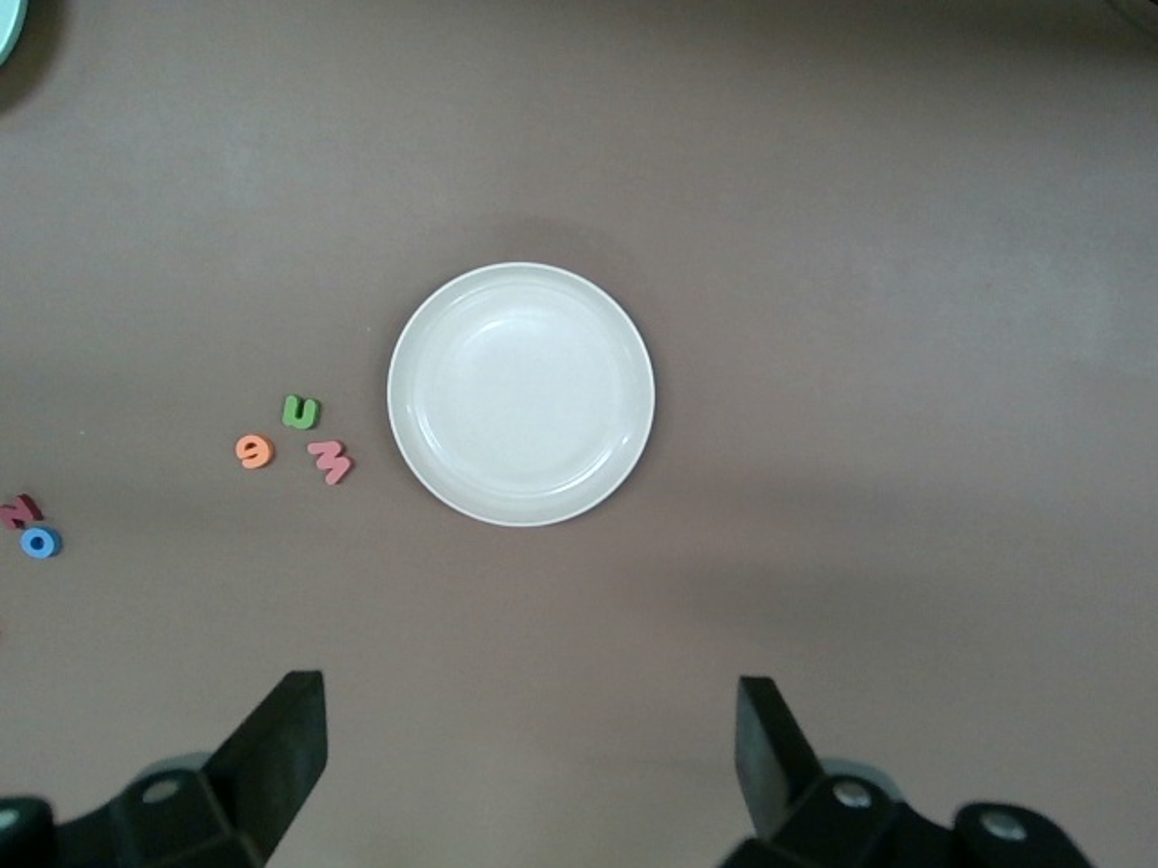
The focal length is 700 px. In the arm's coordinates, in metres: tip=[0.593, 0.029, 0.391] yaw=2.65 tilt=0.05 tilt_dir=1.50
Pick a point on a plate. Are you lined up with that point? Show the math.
Plate: at (520, 387)
Going straight down, the gripper lands at: (555, 435)
Offset right in the image ≈ -0.026 m
Offset up in the image ≈ 0.038 m
Image right, in the arm's axes = (cos(yaw), sin(yaw)) = (cos(2.65), sin(2.65)) = (-0.882, 0.472)
Image up, in the arm's axes = (-sin(yaw), cos(yaw)) = (-0.472, -0.882)
Move = offset right × image right + offset up × image up = -0.026 × (-0.882, 0.472) + 0.038 × (-0.472, -0.882) = (0.005, -0.046) m
Target = tip + move = (0.593, 0.029) + (0.005, -0.046) = (0.598, -0.017) m
Length of the move = √(0.005² + (-0.046)²) = 0.046 m
Lined up (within 0.02 m)? 0.046 ≥ 0.02, so no
